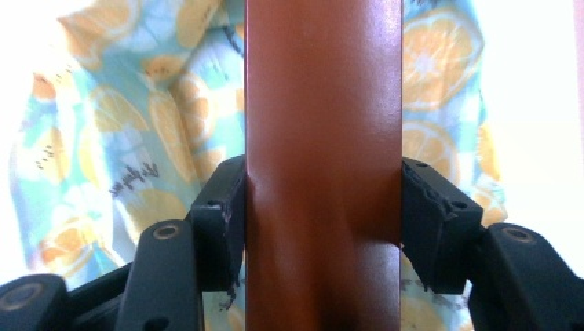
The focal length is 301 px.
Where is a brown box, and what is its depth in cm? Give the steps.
Location: (321, 138)
Edge pixels: (247, 165), (400, 165)
Size in the image = 400 - 247 = 153 px
Real size ≈ 4.5 cm
Distance from the camera = focal length · real size / size in the image = 301 · 4.5 / 153 = 8.9 cm
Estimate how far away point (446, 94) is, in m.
0.145
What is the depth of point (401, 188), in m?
0.089
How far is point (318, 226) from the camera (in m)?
0.088
